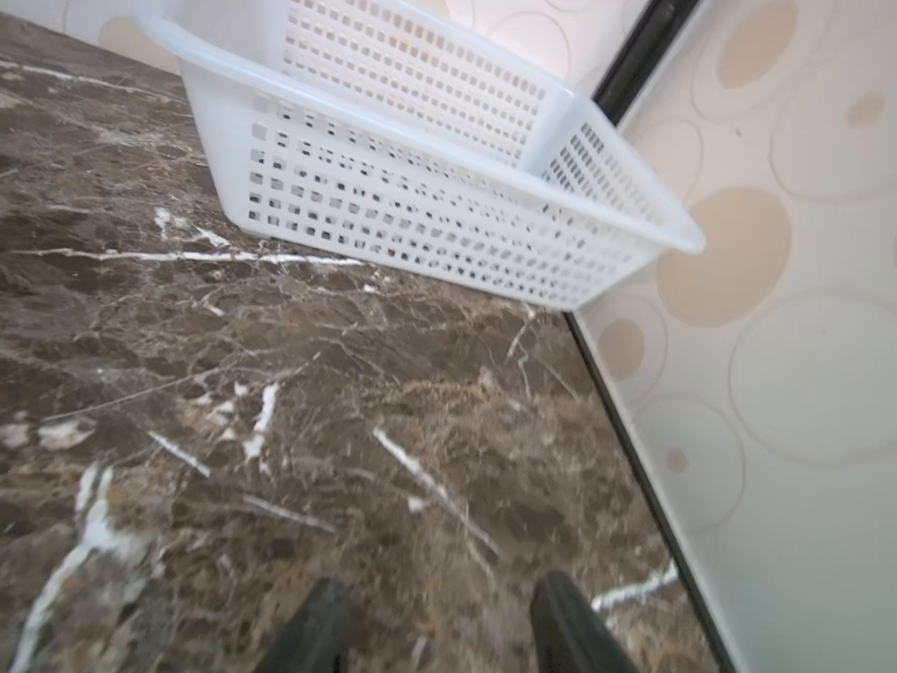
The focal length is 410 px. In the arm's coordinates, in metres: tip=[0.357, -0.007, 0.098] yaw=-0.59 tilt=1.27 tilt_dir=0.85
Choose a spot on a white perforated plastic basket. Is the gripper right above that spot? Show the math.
White perforated plastic basket: at (397, 203)
Going straight down, the gripper lands at: (350, 669)
Offset right in the picture ≈ -0.022 m (measured in the arm's xy plane; from this camera angle, the point appears right of the landing spot)
Offset up in the picture ≈ 0.198 m
Picture right, in the arm's axes = (cos(yaw), sin(yaw)) = (cos(-0.59), sin(-0.59)) = (0.831, -0.556)
Picture up, in the arm's axes = (-sin(yaw), cos(yaw)) = (0.556, 0.831)
Move = offset right × picture right + offset up × picture up = -0.022 × (0.831, -0.556) + 0.198 × (0.556, 0.831) = (0.092, 0.177) m
Goal = tip + move = (0.357, -0.007) + (0.092, 0.177) = (0.449, 0.170) m
Length of the move = √(0.092² + 0.177²) = 0.199 m
Lined up (within 0.02 m)? 0.199 ≥ 0.02, so no
